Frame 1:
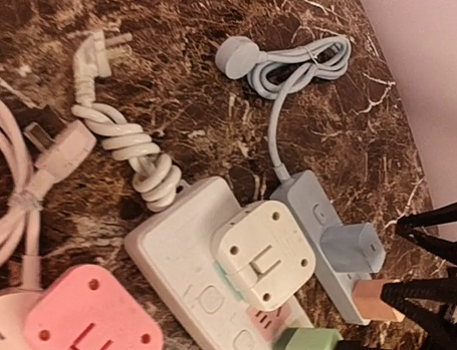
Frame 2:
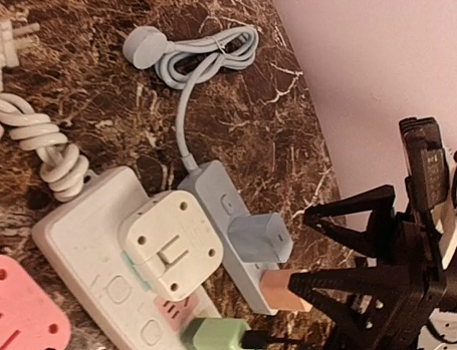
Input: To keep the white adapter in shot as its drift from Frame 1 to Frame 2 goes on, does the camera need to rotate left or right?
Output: left
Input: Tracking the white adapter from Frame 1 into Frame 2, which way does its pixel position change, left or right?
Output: left
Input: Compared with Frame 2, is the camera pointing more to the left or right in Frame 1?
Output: left
